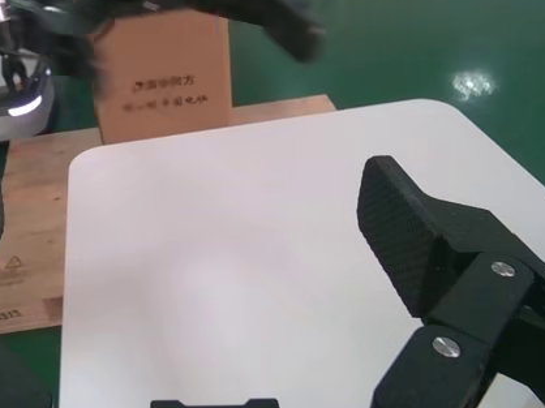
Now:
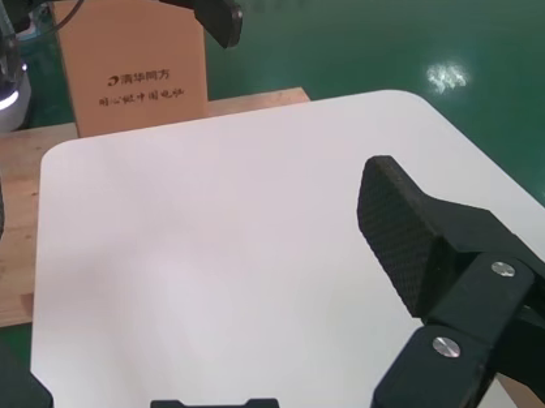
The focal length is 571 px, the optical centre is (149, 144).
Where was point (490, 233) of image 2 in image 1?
on the gripper
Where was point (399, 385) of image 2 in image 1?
on the gripper
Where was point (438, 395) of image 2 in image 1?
on the gripper
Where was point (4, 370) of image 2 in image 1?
on the gripper
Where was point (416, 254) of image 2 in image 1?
on the gripper
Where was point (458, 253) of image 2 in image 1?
on the gripper
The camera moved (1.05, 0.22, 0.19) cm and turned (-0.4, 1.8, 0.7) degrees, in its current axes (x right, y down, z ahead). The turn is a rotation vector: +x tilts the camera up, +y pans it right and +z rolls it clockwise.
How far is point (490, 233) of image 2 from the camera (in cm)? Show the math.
Match in image 1: it moves with the camera, so can't triangulate
Estimated depth ≈ 11.2 cm
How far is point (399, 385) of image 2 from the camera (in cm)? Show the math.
Match in image 1: it moves with the camera, so can't triangulate
Estimated depth ≈ 7.3 cm
